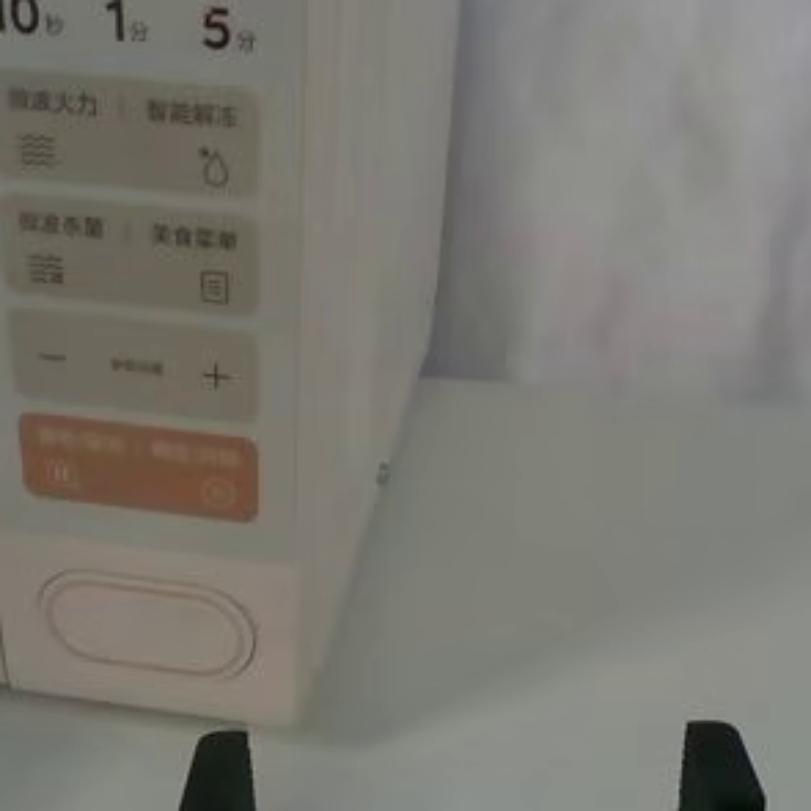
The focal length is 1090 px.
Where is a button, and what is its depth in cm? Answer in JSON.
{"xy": [149, 630], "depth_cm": 27.8}
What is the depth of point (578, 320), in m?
0.602
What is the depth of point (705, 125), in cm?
55.6
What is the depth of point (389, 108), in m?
0.303
